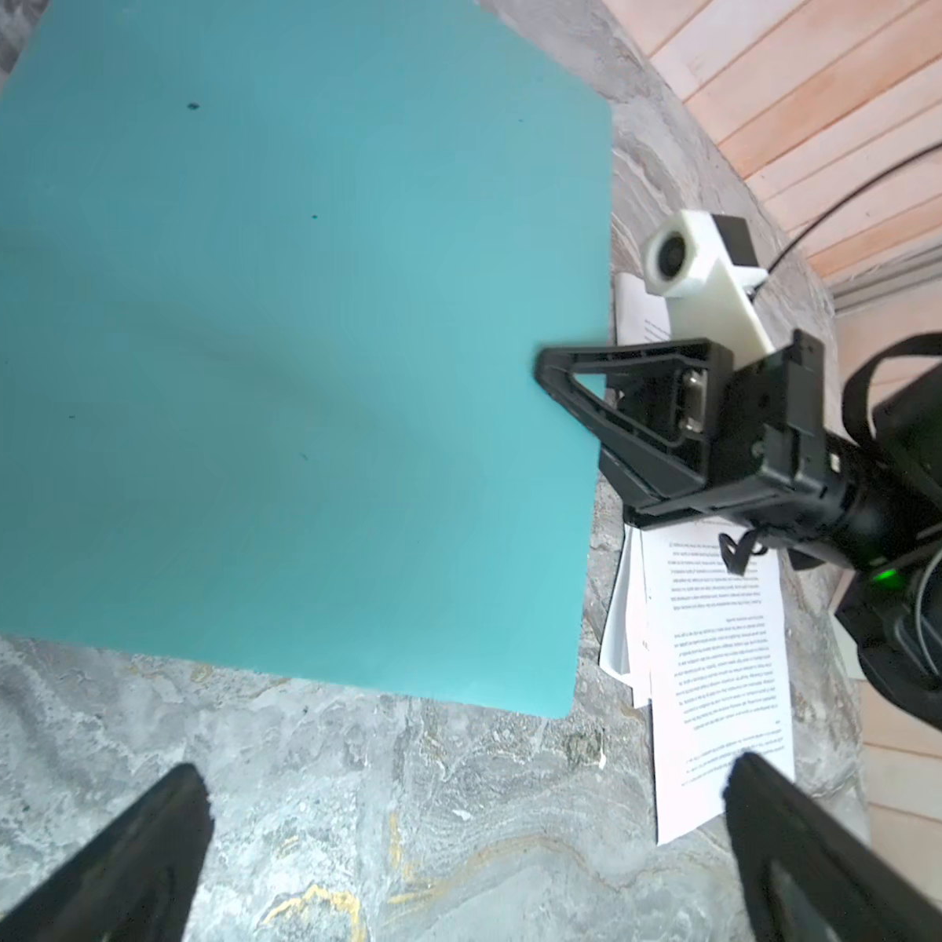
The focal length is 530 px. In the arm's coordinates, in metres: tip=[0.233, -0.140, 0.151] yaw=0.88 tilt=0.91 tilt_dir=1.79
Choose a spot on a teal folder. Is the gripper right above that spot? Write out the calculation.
Teal folder: pixel (195, 426)
Spot straight below the gripper: (229, 692)
Offset right in the picture ≈ -0.030 m
Offset up in the picture ≈ 0.080 m
Picture right, in the arm's axes = (cos(yaw), sin(yaw)) = (cos(0.88), sin(0.88)) = (0.637, 0.771)
Picture up, in the arm's axes = (-sin(yaw), cos(yaw)) = (-0.771, 0.637)
Move = offset right × picture right + offset up × picture up = -0.030 × (0.637, 0.771) + 0.080 × (-0.771, 0.637) = (-0.081, 0.028) m
New position = tip + move = (0.233, -0.140) + (-0.081, 0.028) = (0.152, -0.112) m
Length of the move = √((-0.081)² + 0.028²) = 0.086 m
Lined up (within 0.02 m)? 0.086 ≥ 0.02, so no
